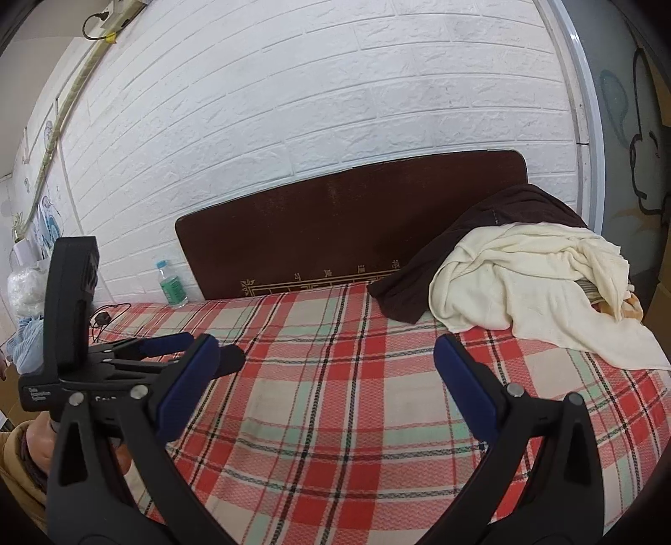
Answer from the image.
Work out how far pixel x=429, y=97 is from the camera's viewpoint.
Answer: approximately 41.1 cm
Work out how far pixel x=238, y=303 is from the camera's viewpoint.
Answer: approximately 65.5 cm
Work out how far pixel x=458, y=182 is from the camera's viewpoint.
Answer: approximately 43.6 cm
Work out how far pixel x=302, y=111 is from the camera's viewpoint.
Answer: approximately 49.5 cm
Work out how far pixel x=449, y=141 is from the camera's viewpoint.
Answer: approximately 44.9 cm
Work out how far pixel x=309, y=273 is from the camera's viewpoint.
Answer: approximately 62.5 cm
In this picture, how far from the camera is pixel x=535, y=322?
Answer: approximately 27.5 cm
